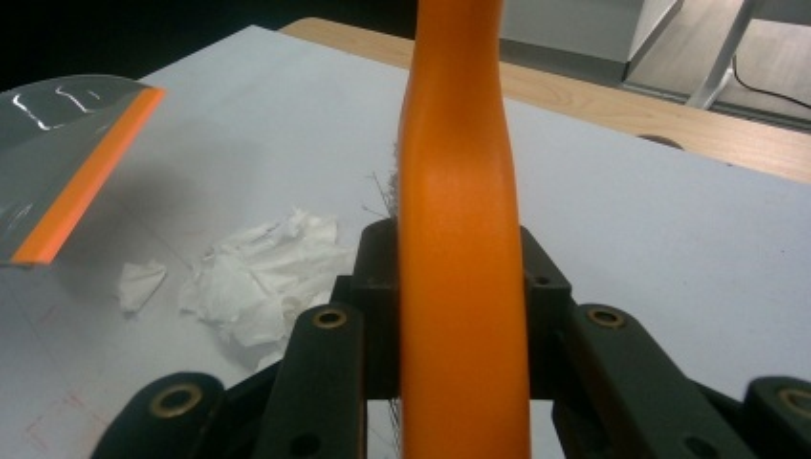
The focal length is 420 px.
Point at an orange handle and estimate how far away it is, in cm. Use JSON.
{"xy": [463, 320], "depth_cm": 7.3}
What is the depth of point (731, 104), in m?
1.415
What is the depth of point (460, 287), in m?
0.075
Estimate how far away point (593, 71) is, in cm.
165.5
